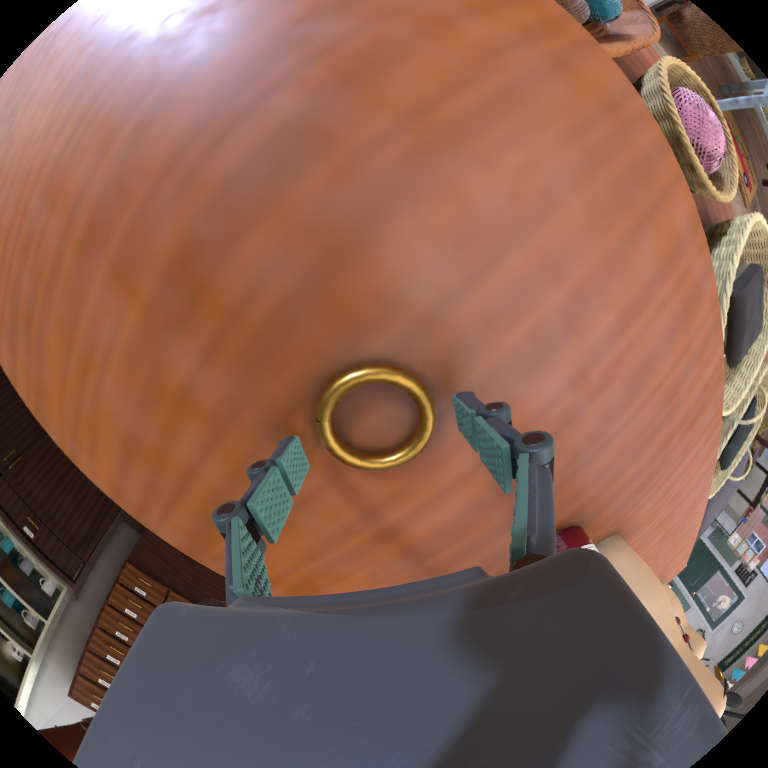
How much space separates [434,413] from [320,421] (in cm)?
7.2

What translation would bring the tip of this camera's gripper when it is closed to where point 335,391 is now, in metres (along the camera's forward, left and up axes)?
(0.007, 0.025, 0.030)

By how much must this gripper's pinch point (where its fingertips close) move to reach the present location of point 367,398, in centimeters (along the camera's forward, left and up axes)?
(2.3, 0.7, 2.5)

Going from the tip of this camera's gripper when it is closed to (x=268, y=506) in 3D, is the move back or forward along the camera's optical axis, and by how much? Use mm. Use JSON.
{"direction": "back", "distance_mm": 46}

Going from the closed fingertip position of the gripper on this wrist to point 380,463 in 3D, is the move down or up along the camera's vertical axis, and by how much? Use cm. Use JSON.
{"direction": "down", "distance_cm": 2.1}

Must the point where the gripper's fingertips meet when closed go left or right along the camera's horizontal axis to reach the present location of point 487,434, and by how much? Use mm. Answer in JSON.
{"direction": "right", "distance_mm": 47}

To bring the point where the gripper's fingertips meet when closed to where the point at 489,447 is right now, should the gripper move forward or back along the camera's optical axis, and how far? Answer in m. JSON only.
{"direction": "back", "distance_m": 0.047}

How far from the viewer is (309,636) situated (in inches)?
1.28

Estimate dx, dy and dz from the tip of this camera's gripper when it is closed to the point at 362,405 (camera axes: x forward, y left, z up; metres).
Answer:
(0.025, 0.011, 0.020)

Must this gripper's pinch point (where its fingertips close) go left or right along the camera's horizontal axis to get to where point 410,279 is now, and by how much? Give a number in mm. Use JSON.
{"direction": "right", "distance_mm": 19}

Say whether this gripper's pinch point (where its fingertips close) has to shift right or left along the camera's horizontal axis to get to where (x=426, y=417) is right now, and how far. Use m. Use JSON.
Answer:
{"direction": "right", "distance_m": 0.030}

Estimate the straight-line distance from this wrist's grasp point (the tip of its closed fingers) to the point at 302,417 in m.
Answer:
0.059

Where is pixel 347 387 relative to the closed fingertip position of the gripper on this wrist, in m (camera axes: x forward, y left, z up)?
(0.006, 0.018, 0.032)

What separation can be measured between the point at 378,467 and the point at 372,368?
7.2cm

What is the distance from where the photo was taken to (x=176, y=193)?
0.409ft

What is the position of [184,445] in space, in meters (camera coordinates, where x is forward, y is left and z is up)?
(0.197, 0.160, -0.049)

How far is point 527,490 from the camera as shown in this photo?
0.077m

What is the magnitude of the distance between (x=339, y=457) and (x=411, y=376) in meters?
0.073

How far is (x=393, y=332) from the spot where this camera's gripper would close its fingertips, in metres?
0.066

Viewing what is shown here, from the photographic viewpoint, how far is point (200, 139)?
0.112 m
